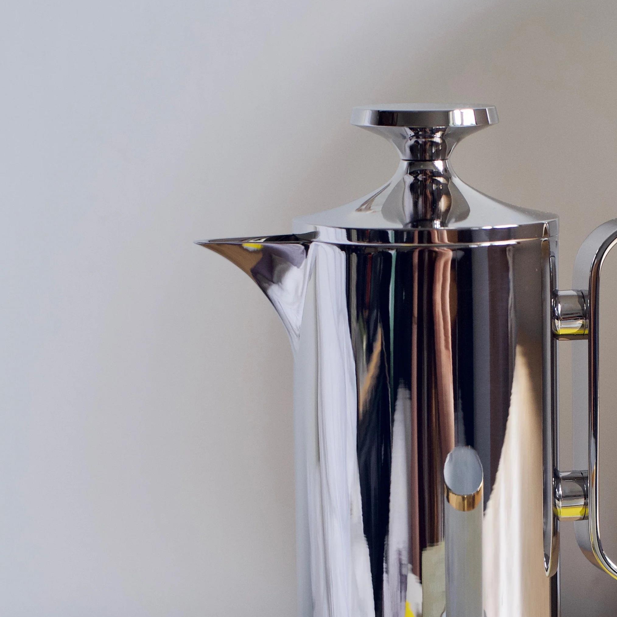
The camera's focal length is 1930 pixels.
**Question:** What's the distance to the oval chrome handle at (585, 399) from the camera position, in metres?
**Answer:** 0.633 metres

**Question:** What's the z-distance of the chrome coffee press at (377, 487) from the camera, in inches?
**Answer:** 23.7 inches

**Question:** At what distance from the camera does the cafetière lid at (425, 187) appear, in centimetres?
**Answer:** 60.6 centimetres

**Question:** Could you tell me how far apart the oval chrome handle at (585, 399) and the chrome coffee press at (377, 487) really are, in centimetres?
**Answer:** 7.9 centimetres

